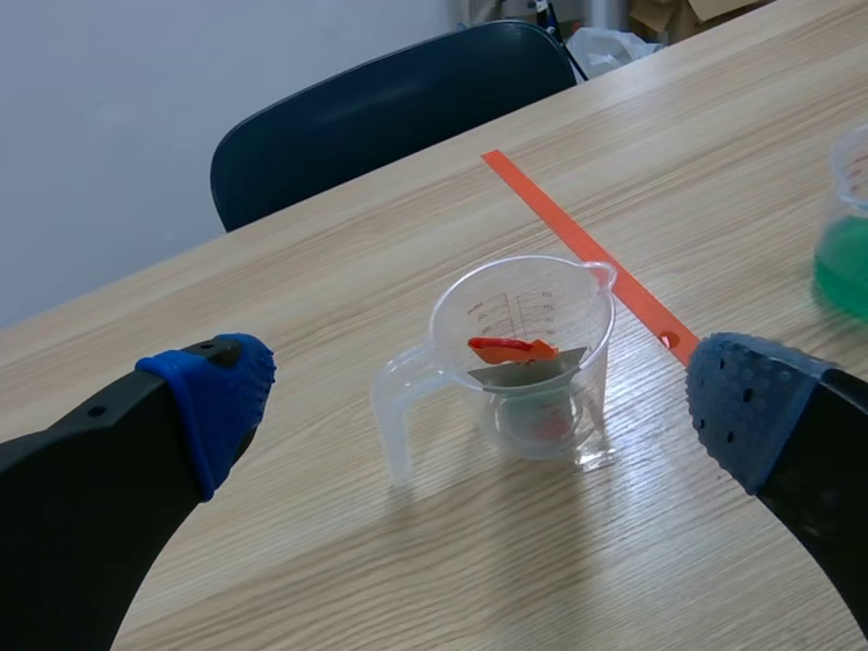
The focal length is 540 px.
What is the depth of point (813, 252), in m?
0.352
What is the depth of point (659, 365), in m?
0.325
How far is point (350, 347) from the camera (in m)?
0.410
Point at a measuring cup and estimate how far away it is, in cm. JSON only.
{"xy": [537, 414], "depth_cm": 25.8}
